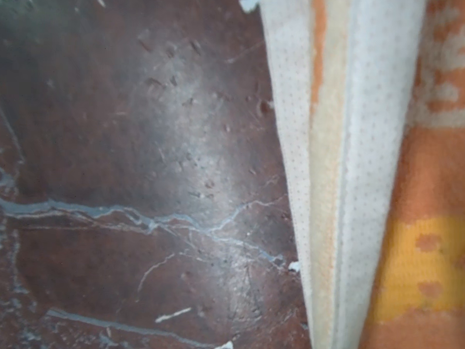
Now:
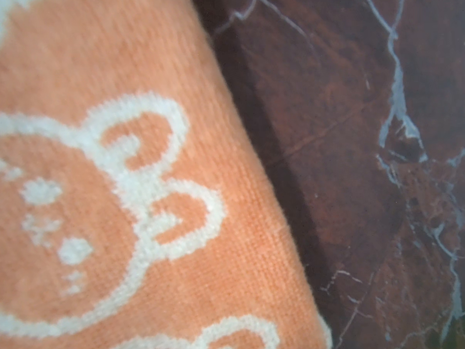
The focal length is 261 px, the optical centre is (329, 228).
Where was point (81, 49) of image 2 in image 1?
out of view
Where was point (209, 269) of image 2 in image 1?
out of view
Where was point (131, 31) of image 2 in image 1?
out of view
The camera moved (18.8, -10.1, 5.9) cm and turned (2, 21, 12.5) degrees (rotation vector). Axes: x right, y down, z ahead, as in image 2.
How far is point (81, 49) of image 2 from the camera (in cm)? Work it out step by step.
Same point in image 1: out of view, so can't triangulate
Estimated depth ≈ 6.3 cm
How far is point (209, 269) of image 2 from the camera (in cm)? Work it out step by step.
Same point in image 1: out of view, so can't triangulate
Estimated depth ≈ 7.7 cm
